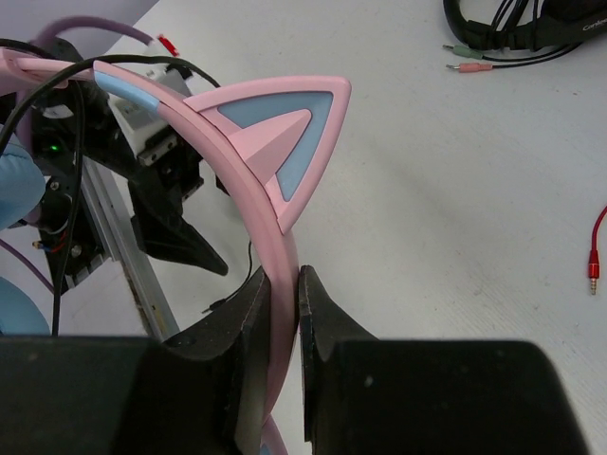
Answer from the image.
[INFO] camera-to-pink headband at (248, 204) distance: 11.5 centimetres
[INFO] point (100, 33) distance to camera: 69.6 centimetres
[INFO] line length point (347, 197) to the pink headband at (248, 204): 30.7 centimetres
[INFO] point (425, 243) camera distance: 36.6 centimetres
